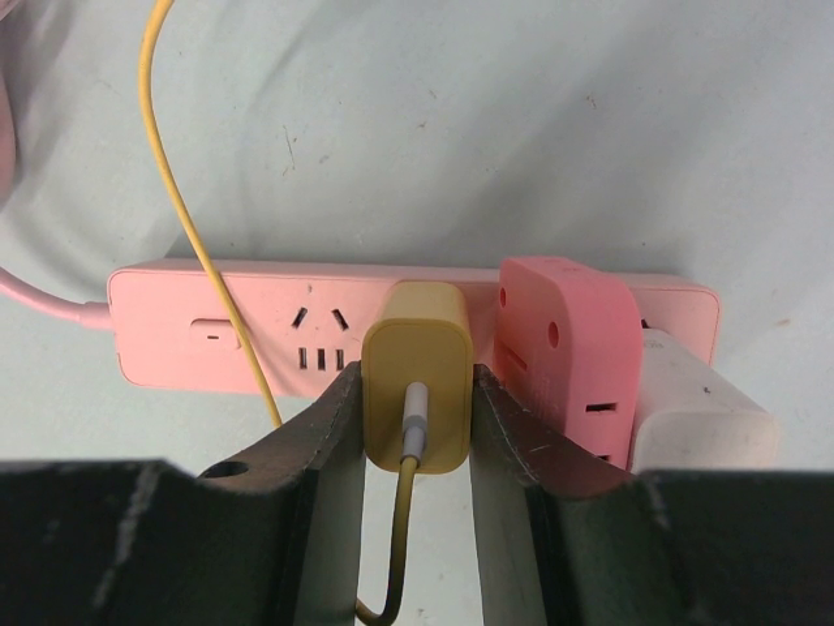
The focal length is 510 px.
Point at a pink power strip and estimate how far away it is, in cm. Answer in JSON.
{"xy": [308, 313], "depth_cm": 16.9}
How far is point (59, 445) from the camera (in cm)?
21.8
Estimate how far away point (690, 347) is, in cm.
16.8
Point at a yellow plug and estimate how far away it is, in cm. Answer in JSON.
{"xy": [418, 342], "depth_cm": 12.4}
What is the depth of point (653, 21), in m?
0.168
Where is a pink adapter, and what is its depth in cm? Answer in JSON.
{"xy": [568, 329], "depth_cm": 11.0}
